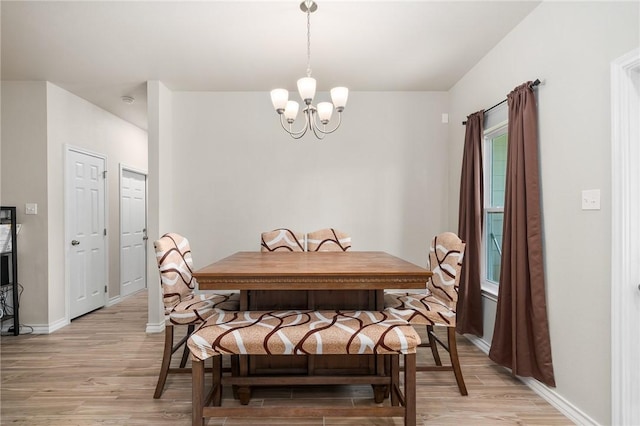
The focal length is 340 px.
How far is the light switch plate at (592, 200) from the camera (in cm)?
185.4
